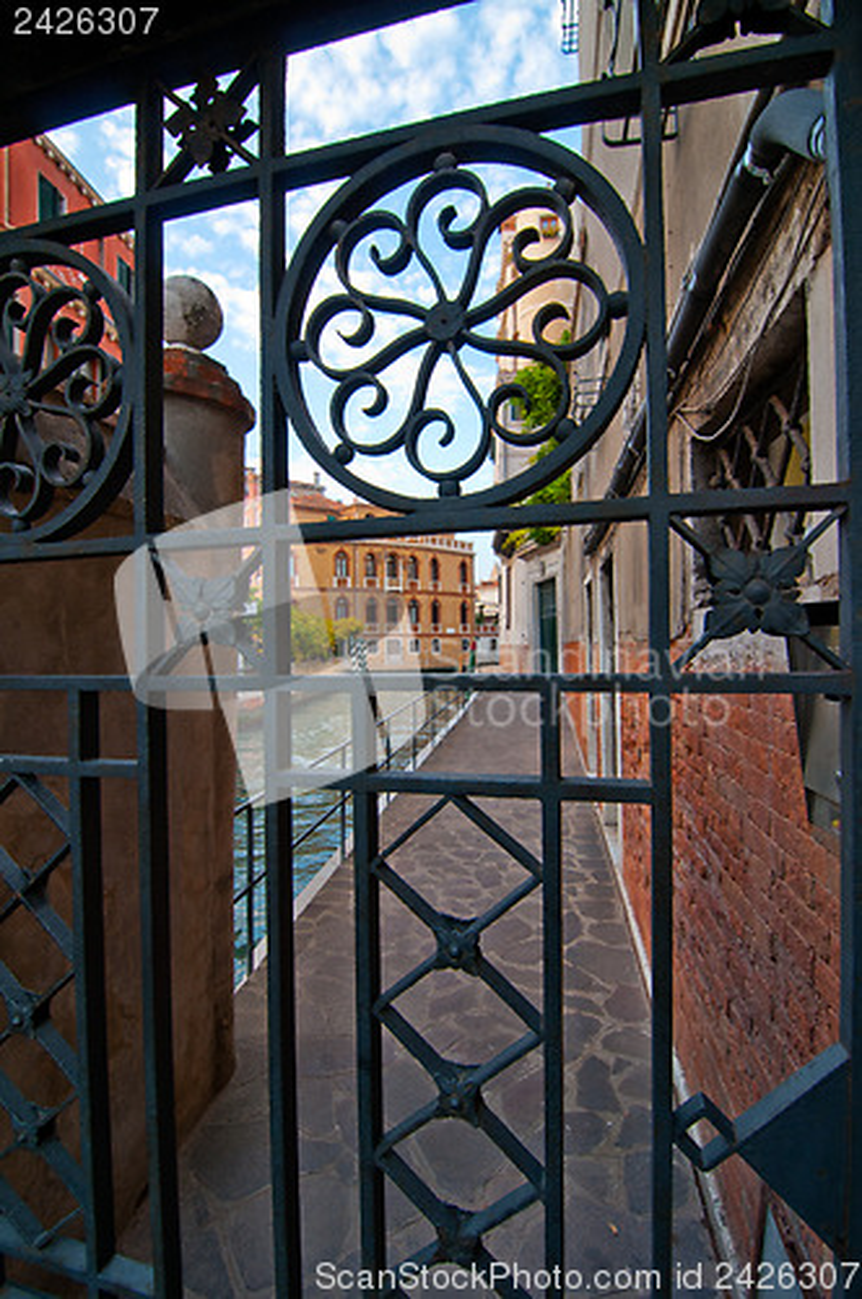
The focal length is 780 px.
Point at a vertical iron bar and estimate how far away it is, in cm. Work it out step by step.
Position in the image: (551, 983)
Opposite edges: (551, 676), (556, 1289)
Size in pixels = √((556 − 551)² + (1289 − 676)²) = 613 px
Real size ≈ 62.4 cm
Depth = focal length × real size / size in pixels = 780 × 62.4 / 613 = 79.4 cm
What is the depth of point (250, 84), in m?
0.911
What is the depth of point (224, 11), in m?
0.879
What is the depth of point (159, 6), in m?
0.886
